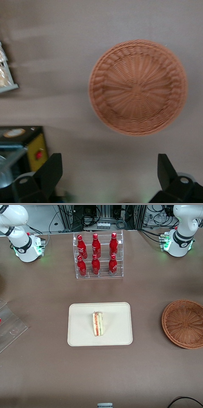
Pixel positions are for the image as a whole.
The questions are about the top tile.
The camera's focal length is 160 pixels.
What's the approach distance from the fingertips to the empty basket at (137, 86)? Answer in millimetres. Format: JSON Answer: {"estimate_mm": 376}
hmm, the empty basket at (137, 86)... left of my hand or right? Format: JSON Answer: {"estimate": "right"}
